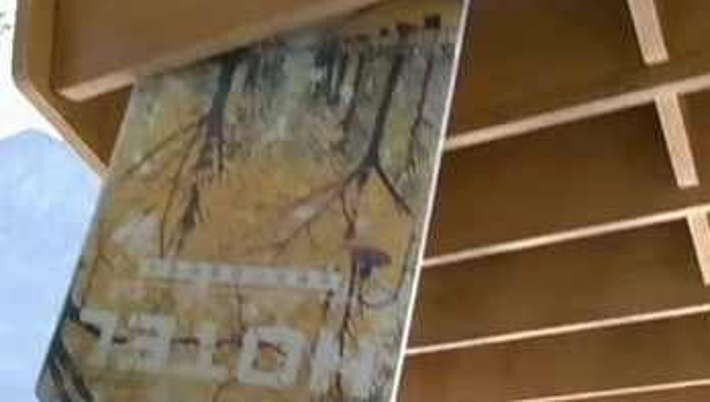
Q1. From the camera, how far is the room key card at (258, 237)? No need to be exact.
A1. 13 cm.

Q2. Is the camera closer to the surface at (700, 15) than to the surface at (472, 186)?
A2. Yes.

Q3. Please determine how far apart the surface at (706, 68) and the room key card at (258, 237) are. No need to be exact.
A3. 7 cm.

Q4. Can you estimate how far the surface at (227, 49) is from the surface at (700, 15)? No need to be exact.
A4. 7 cm.

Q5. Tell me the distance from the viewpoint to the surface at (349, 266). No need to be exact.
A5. 12 cm.

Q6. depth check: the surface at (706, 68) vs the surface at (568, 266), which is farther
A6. The surface at (568, 266).

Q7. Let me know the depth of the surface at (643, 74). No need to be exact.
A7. 13 cm.

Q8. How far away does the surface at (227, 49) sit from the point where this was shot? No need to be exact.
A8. 14 cm.

